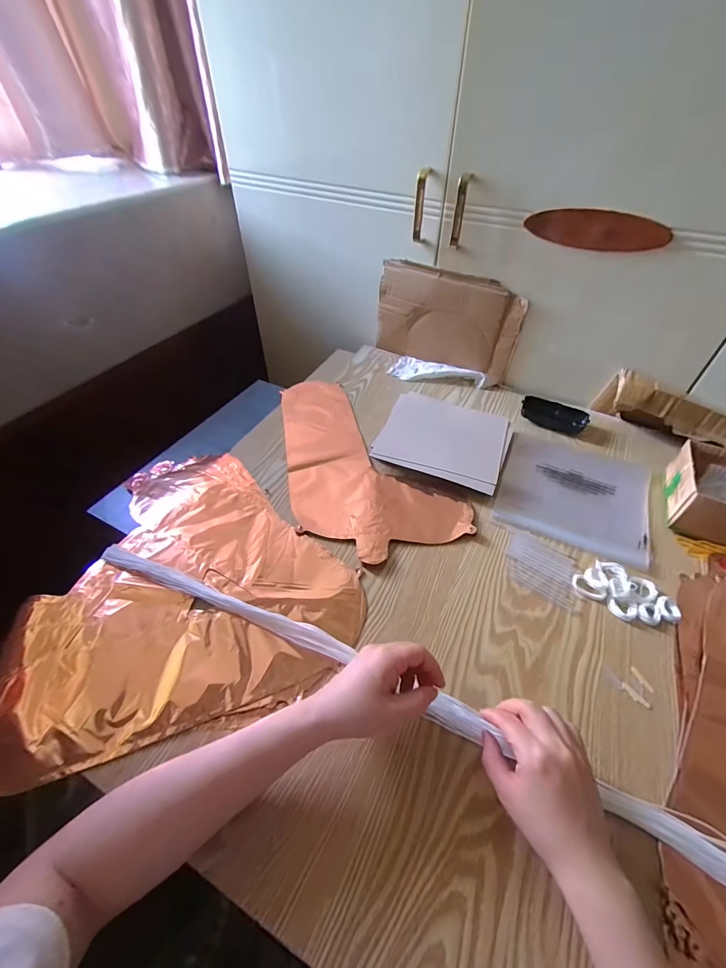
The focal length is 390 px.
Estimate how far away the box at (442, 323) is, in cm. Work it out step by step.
Endpoints: (378, 296), (516, 343)
True size ≈ 27.9 cm
Apparent size = √((516 − 378)² + (343 − 296)²) = 146 px
Distance from the camera = focal length × true size / apparent size = 390 × 27.9 / 146 = 74.5 cm
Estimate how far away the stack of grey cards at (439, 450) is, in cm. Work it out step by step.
Endpoints: (386, 421), (503, 459)
True size ≈ 20.2 cm
Apparent size = √((503 − 386)² + (459 − 421)²) = 123 px
Distance from the camera = focal length × true size / apparent size = 390 × 20.2 / 123 = 64.0 cm
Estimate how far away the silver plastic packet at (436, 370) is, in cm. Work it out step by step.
Endpoints: (391, 366), (485, 383)
True size ≈ 18.9 cm
Apparent size = √((485 − 391)² + (383 − 366)²) = 96 px
Distance from the camera = focal length × true size / apparent size = 390 × 18.9 / 96 = 76.8 cm
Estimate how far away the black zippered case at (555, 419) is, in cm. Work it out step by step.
Endpoints: (521, 404), (588, 425)
True size ≈ 12.2 cm
Apparent size = √((588 − 521)² + (425 − 404)²) = 70 px
Distance from the camera = focal length × true size / apparent size = 390 × 12.2 / 70 = 68.0 cm
